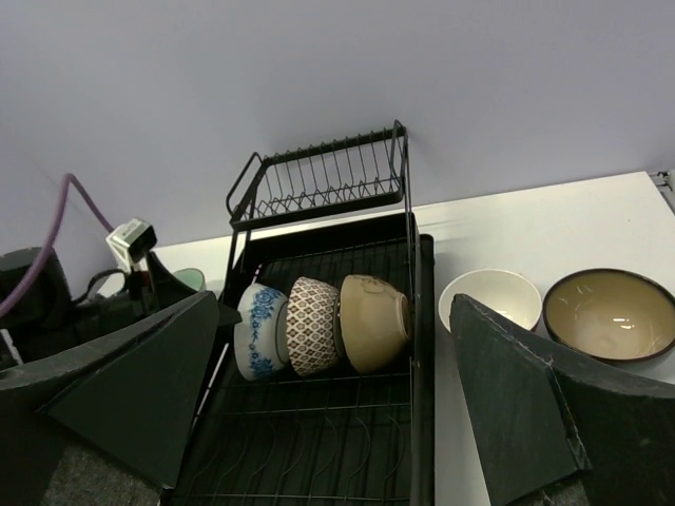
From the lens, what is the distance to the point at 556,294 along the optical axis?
18.28 inches

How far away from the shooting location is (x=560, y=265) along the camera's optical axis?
570mm

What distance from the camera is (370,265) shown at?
25.35 inches

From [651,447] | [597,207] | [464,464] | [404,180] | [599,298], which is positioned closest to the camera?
[651,447]

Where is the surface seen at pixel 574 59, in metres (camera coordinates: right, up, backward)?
(0.319, 0.267, -0.572)

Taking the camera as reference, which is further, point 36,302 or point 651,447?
point 36,302

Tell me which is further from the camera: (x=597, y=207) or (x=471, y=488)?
(x=597, y=207)

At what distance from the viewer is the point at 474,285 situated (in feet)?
1.732

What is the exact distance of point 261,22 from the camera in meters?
0.616

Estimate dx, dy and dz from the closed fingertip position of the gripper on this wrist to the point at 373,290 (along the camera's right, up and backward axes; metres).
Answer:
(0.036, -0.024, -0.299)

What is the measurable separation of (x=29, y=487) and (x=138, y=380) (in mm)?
30

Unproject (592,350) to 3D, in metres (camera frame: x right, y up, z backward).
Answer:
(0.264, -0.107, -0.440)

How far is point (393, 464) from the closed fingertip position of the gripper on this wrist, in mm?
335

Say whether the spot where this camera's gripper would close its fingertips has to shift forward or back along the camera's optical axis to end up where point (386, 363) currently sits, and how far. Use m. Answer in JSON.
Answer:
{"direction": "forward", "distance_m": 0.301}

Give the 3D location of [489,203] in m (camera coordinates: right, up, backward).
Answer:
(0.249, 0.081, -0.714)

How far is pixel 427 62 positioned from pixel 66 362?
2.075ft

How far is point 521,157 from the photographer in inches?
26.74

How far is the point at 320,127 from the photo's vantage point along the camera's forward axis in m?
0.711

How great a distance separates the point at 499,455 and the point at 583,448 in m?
0.040

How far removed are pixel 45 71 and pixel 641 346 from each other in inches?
39.06

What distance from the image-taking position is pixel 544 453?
0.077 metres

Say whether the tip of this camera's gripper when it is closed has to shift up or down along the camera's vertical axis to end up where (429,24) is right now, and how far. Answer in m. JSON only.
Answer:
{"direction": "up", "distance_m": 0.335}

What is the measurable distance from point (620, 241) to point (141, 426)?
63.8cm

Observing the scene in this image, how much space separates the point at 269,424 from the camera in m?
0.500

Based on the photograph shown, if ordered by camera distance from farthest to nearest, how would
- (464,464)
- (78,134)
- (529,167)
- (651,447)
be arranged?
(78,134) > (529,167) > (464,464) > (651,447)

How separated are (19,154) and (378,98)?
76.9 cm

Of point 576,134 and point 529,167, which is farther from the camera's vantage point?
point 529,167
